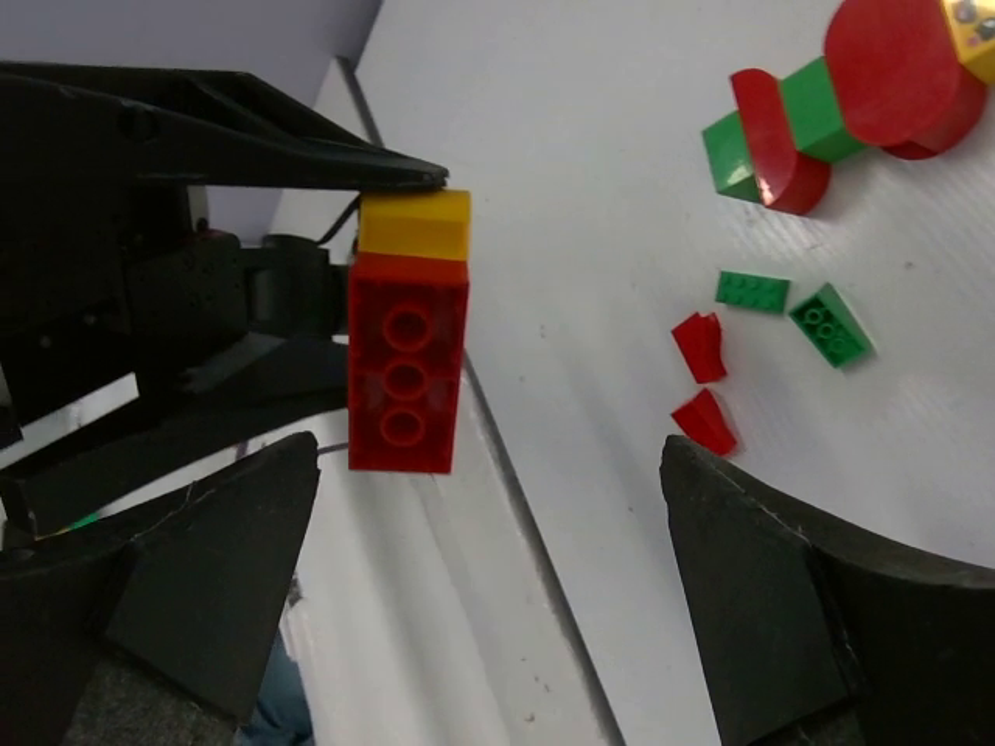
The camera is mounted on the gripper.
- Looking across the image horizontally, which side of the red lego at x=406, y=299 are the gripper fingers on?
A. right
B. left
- A
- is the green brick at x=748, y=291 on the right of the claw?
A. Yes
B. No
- A
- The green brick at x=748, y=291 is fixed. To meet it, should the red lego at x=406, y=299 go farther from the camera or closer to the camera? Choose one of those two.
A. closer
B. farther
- B
